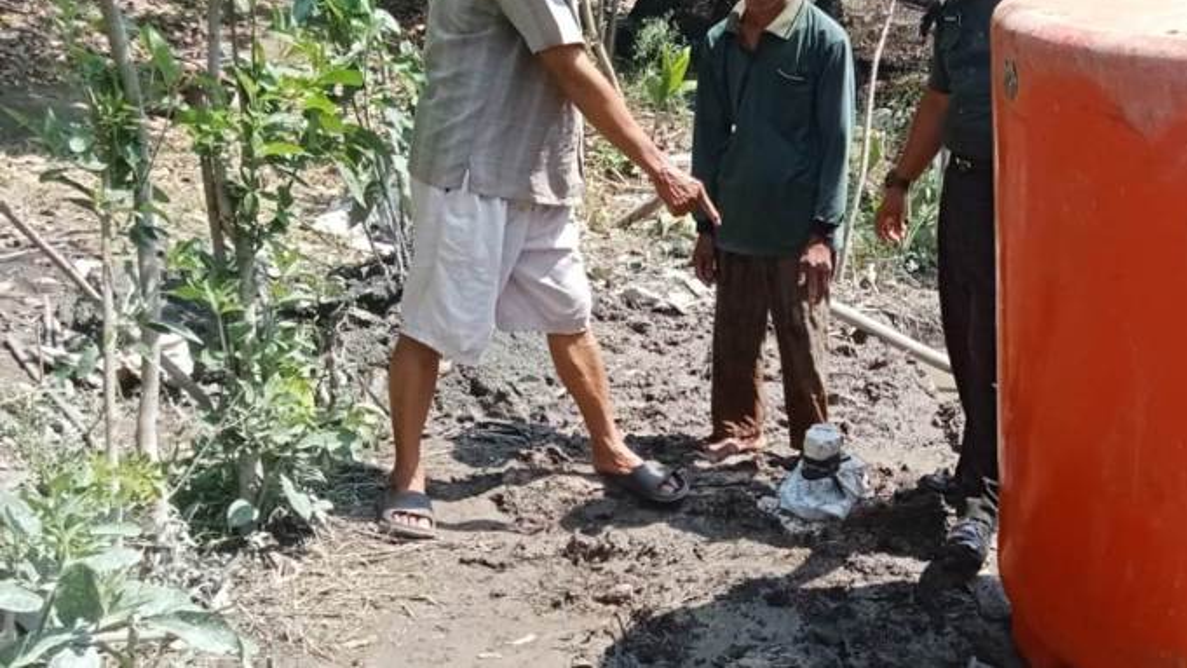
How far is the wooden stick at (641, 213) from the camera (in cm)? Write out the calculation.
Endpoints: (616, 228), (661, 200)
True size ~ 22.4 cm
Size in pixels = sqrt((661 - 616)**2 + (228 - 200)**2) = 53 px
Focal length ~ 1510 px
Distance from the camera = focal length * true size / size in pixels = 1510 * 22.4 / 53 = 638.2 cm
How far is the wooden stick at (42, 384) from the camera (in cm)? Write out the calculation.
Endpoints: (2, 337), (96, 445)
True size ~ 32.8 cm
Size in pixels = sqrt((96 - 2)**2 + (445 - 337)**2) = 143 px
Distance from the camera = focal length * true size / size in pixels = 1510 * 32.8 / 143 = 346.3 cm
